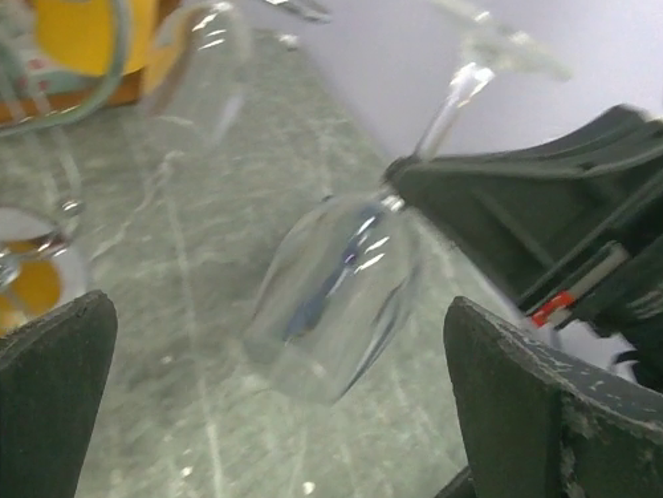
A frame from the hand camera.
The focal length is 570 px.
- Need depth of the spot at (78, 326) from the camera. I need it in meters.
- The spot at (78, 326) has a depth from the camera of 0.122 m.
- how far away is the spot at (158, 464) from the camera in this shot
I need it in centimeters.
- In camera coordinates, the spot at (158, 464) has a depth of 42.5 cm.
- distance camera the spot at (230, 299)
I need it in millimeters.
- In camera coordinates, the spot at (230, 299) has a depth of 558 mm.
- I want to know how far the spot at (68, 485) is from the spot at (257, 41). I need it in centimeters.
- The vector from the spot at (68, 485) to the spot at (257, 41) has a length of 89.0 cm.
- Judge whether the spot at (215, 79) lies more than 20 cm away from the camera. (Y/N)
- Y
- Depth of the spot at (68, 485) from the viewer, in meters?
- The spot at (68, 485) is at a depth of 0.119 m.
